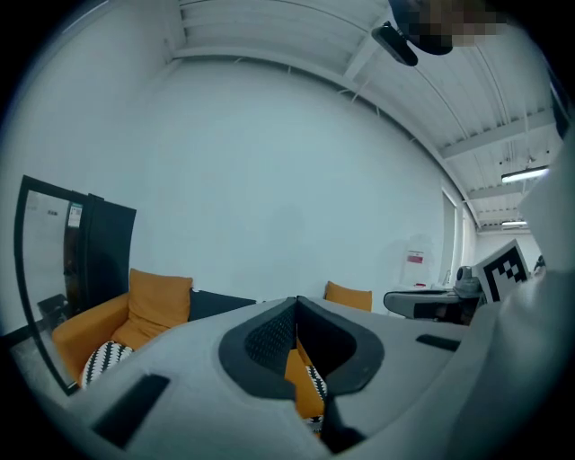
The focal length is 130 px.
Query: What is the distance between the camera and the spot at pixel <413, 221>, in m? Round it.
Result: Depth: 1.14 m.
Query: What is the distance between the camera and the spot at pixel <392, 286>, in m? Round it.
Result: Depth: 1.02 m.
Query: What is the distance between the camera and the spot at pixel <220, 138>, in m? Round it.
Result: Depth: 0.75 m.
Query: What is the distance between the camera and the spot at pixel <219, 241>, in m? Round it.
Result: Depth: 0.73 m.
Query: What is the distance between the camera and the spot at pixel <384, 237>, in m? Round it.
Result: Depth: 1.02 m.
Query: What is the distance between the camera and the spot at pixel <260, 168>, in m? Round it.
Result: Depth: 0.81 m.
